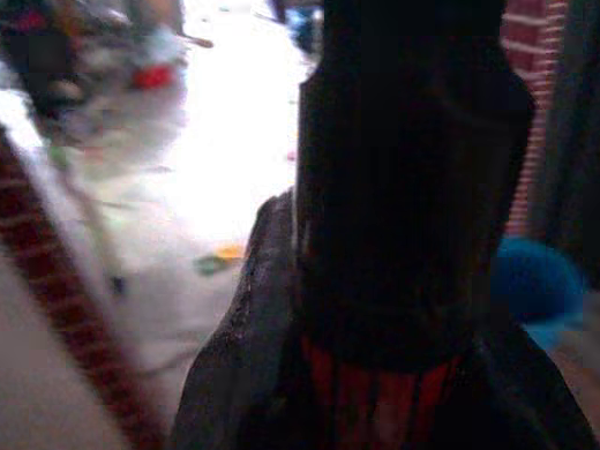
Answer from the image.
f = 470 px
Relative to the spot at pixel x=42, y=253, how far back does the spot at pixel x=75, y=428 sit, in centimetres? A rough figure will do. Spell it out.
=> twenty centimetres
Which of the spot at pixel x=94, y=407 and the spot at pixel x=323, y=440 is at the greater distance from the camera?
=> the spot at pixel x=94, y=407
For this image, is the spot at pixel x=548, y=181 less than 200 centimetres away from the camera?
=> yep
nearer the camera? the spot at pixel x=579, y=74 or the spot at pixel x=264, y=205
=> the spot at pixel x=264, y=205
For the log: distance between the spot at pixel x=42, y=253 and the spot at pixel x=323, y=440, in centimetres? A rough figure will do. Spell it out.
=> seventy-one centimetres
